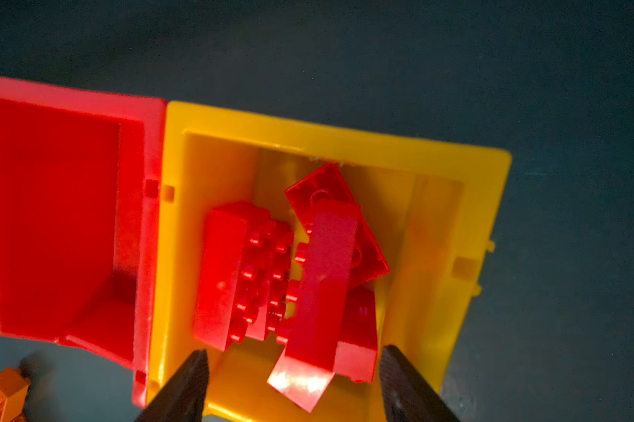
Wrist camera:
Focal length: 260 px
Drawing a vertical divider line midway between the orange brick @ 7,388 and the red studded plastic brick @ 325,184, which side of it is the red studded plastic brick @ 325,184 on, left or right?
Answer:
right
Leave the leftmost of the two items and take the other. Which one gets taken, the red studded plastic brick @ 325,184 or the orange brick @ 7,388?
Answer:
the red studded plastic brick
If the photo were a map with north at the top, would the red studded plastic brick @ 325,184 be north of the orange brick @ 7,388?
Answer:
yes
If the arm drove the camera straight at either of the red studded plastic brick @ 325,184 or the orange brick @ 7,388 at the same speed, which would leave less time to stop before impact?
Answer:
the red studded plastic brick
